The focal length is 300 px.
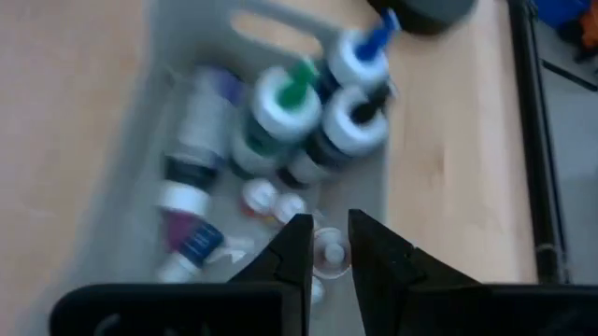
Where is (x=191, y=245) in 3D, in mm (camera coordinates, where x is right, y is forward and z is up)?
(-63, 173, -43)

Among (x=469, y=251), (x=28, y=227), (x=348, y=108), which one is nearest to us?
(x=348, y=108)

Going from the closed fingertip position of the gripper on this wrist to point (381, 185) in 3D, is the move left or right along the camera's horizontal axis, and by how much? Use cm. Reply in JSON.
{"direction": "right", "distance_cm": 3.0}

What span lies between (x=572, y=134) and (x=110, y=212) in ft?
7.860

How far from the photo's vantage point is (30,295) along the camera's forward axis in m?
0.160

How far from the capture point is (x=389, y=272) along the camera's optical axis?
65 millimetres

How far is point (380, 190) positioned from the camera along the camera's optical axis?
0.151 m

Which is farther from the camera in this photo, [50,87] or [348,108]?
[50,87]

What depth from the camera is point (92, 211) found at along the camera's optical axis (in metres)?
0.180

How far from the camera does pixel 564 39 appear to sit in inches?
81.98

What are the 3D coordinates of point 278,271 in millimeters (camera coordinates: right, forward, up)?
(-5, 63, -21)

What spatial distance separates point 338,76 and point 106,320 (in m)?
0.144

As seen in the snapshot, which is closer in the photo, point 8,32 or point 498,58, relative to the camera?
point 8,32

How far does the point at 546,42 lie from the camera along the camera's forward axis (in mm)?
1998

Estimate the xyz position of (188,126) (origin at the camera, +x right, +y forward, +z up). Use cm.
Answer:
(-6.6, 17.8, 2.6)

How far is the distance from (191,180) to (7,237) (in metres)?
0.103

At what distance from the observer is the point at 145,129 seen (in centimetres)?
20.3

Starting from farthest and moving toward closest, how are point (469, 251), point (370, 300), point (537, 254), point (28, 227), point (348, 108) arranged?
1. point (537, 254)
2. point (469, 251)
3. point (28, 227)
4. point (348, 108)
5. point (370, 300)

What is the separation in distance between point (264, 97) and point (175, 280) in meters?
0.113

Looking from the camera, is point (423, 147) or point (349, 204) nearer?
point (349, 204)

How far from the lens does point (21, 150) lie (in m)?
0.176

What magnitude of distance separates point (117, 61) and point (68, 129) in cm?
5.8

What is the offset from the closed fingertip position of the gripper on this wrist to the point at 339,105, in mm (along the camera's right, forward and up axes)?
(8, 33, 48)

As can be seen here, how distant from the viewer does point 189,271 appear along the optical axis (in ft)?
0.557

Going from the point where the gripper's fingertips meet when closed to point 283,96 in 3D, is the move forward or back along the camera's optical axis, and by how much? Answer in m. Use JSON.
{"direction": "forward", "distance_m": 0.020}

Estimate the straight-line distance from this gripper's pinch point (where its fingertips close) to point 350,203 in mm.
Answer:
69

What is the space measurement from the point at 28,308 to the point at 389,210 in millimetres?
240
